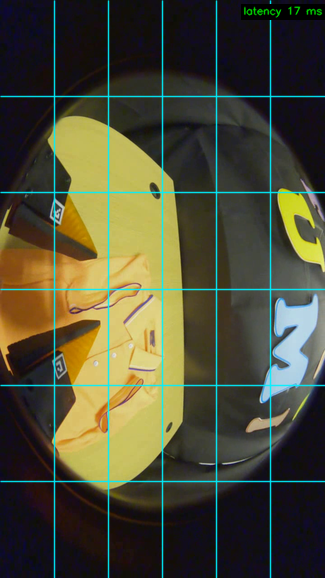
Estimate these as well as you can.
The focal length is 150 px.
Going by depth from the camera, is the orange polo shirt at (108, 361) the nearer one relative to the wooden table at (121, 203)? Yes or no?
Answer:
Yes
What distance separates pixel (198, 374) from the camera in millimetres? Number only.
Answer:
485
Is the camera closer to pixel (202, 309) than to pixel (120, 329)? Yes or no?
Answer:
No
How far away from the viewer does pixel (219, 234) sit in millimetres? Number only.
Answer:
436
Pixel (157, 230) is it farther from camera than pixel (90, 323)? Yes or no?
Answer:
Yes
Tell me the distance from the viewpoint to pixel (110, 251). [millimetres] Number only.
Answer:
223
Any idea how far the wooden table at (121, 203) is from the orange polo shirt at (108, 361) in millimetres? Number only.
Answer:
292
